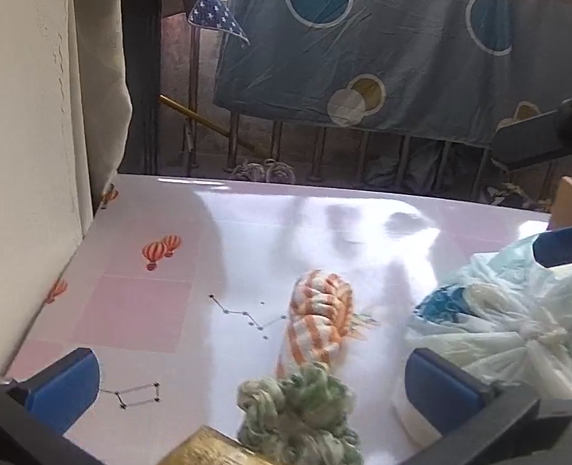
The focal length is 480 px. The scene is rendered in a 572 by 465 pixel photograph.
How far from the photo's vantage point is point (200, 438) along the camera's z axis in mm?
265

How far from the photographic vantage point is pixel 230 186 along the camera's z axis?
62.9 centimetres

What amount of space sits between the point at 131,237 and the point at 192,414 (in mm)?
254

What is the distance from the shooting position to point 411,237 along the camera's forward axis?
55.9 cm

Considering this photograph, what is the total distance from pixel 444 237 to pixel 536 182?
129.7cm

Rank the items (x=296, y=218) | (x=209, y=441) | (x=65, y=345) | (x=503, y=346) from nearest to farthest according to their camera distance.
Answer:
(x=209, y=441) < (x=503, y=346) < (x=65, y=345) < (x=296, y=218)

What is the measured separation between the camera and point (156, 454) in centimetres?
28.5

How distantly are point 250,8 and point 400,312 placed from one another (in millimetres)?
1187

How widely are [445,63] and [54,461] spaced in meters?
1.553

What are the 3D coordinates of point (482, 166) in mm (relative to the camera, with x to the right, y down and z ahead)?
(713, -240, 1604)

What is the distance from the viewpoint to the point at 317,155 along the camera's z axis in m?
1.658

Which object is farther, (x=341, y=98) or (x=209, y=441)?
(x=341, y=98)

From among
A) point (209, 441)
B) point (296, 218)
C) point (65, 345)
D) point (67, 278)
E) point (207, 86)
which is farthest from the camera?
point (207, 86)

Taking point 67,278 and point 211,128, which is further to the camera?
point 211,128

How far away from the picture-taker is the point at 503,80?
4.580ft

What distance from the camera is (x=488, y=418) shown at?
80 mm

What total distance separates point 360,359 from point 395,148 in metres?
1.339

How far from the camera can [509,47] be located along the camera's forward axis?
134.0 centimetres

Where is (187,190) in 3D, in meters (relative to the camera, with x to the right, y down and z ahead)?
(-0.128, -0.054, 0.609)

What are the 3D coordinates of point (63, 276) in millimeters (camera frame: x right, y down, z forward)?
(-225, 44, 444)

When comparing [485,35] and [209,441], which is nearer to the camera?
[209,441]

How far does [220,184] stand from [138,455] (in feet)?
1.343

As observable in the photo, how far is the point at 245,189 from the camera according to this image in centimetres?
62.8
